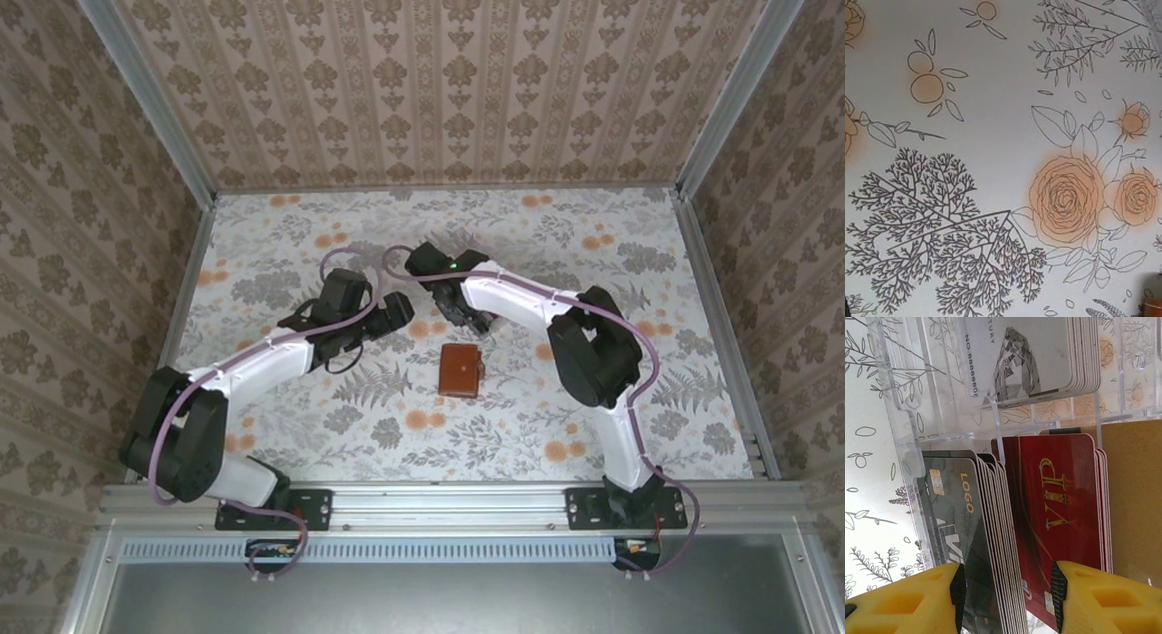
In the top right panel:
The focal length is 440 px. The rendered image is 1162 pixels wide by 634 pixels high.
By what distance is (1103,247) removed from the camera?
204 mm

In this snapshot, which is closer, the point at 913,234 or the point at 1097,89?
the point at 913,234

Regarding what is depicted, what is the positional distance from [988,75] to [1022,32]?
2.6 cm

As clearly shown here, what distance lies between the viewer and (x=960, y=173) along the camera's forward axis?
17.5 centimetres

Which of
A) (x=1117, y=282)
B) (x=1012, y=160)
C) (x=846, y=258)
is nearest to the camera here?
(x=846, y=258)

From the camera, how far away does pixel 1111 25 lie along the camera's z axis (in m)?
0.209

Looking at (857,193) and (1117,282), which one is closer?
(857,193)

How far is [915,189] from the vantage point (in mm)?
167

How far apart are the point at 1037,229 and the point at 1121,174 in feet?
0.172

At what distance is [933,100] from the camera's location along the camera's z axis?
0.171m

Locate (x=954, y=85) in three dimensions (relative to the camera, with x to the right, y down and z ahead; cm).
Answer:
(-1.9, -2.9, 17.4)

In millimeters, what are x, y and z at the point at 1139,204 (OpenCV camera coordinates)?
(68, 23, 214)

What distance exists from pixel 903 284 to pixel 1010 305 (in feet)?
0.150

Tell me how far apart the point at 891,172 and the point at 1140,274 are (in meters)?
0.131

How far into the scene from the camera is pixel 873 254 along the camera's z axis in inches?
6.32

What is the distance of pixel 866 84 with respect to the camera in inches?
6.31

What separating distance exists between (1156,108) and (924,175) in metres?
0.126

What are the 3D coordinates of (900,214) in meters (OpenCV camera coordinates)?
(-0.037, 0.020, 0.165)

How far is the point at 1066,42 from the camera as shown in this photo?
0.647ft

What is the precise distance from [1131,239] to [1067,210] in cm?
4.1

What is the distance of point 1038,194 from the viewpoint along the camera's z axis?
0.190 metres

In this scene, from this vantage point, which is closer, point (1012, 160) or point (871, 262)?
point (871, 262)

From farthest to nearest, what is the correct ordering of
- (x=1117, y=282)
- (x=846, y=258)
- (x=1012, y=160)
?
(x=1117, y=282)
(x=1012, y=160)
(x=846, y=258)
